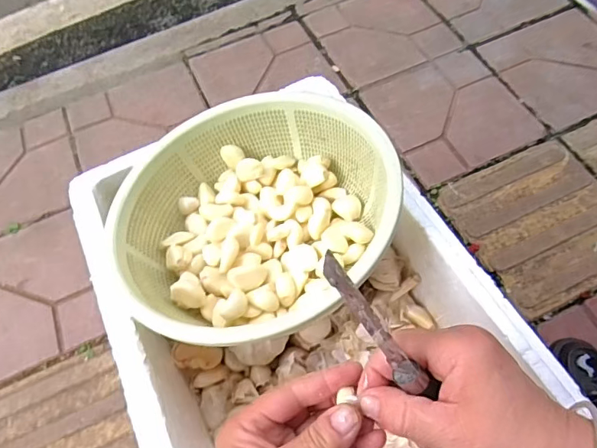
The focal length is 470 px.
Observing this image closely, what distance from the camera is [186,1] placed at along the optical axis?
138.1 cm

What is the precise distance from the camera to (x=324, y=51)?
1.139m

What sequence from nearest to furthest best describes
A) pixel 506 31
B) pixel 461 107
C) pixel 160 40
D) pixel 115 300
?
pixel 115 300
pixel 461 107
pixel 506 31
pixel 160 40

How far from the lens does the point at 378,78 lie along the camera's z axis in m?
1.061

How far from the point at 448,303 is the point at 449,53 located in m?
0.851

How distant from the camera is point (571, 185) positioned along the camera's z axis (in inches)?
34.55

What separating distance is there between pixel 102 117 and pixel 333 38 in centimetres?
57.7

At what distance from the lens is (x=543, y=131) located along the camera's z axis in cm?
94.8

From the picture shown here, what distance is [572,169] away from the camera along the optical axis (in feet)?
2.947

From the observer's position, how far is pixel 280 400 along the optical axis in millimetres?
274

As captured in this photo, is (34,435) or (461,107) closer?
(34,435)

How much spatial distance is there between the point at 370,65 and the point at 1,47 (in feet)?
3.337

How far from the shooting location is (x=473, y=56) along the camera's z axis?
1080 millimetres

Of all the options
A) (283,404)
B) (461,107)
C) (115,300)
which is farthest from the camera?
(461,107)

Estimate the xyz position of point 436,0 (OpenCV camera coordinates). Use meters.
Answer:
(0.353, -0.569, 1.183)

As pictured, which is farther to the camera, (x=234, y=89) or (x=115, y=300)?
(x=234, y=89)

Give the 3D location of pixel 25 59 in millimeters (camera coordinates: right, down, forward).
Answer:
(-735, -445, 1316)

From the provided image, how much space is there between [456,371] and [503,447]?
40 mm

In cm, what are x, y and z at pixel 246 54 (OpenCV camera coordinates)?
(-12.6, -41.3, 115.9)

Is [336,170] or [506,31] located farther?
[506,31]

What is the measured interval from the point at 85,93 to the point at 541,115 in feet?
3.387

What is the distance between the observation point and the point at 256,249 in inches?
17.61

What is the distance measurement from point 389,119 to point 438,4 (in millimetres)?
407
